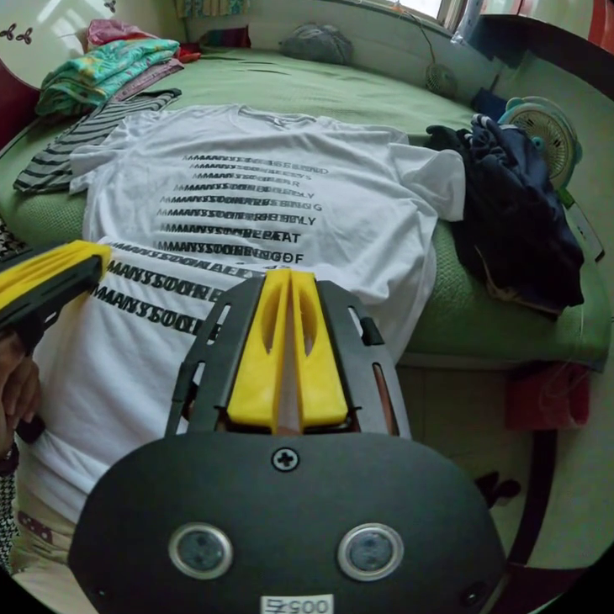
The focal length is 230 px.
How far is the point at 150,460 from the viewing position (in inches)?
1.70

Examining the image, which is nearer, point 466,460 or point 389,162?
point 389,162

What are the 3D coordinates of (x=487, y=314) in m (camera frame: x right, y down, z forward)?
(0.261, 0.018, 0.285)

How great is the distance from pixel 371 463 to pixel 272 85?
83.7 centimetres

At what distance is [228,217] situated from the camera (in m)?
0.269

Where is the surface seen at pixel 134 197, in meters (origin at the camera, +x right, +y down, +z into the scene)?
(-0.261, -0.160, 0.269)

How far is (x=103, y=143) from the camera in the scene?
0.897 feet

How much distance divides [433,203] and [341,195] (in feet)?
0.509

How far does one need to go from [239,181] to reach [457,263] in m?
0.331

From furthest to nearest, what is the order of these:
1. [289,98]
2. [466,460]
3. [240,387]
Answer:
[466,460] > [289,98] > [240,387]

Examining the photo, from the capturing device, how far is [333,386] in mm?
70

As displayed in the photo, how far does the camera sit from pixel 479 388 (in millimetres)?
710

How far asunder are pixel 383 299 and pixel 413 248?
9.2 cm

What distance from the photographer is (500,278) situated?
9.32 inches

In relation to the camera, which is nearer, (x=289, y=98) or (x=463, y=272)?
(x=463, y=272)

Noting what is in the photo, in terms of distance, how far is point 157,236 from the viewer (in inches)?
10.10

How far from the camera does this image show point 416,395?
682 mm

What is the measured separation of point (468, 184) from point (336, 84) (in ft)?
2.401

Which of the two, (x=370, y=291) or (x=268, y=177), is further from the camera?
(x=268, y=177)

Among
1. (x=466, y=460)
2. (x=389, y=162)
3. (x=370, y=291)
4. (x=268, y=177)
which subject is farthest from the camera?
(x=466, y=460)

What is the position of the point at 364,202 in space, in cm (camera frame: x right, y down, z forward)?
(8.2, -14.3, 30.0)

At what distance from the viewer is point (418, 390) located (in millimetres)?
690

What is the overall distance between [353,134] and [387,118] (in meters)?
0.220
